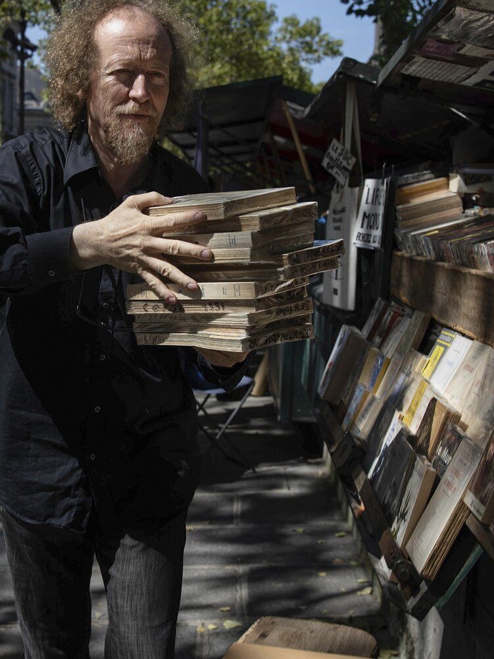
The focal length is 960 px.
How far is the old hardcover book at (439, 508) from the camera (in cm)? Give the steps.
Edges: (480, 448), (416, 569)
True size ≈ 33.0 cm
Size in pixels = √((480 - 416)² + (569 - 448)²) = 137 px
Distance from the camera = focal length · true size / size in pixels = 960 · 33.0 / 137 = 231.2 cm
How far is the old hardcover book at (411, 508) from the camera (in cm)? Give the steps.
Edges: (428, 461), (398, 546)
True size ≈ 23.4 cm
Size in pixels = √((428 - 398)² + (546 - 461)²) = 90 px
Distance from the camera = focal length · true size / size in pixels = 960 · 23.4 / 90 = 249.6 cm
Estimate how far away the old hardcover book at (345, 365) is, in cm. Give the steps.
Edges: (357, 329), (327, 403)
True size ≈ 33.6 cm
Size in pixels = √((357 - 327)² + (403 - 329)²) = 80 px
Distance from the camera = focal length · true size / size in pixels = 960 · 33.6 / 80 = 403.2 cm
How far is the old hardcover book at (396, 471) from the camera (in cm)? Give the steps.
Edges: (404, 428), (387, 526)
True size ≈ 28.8 cm
Size in pixels = √((404 - 387)² + (526 - 428)²) = 99 px
Distance from the camera = focal length · true size / size in pixels = 960 · 28.8 / 99 = 279.3 cm
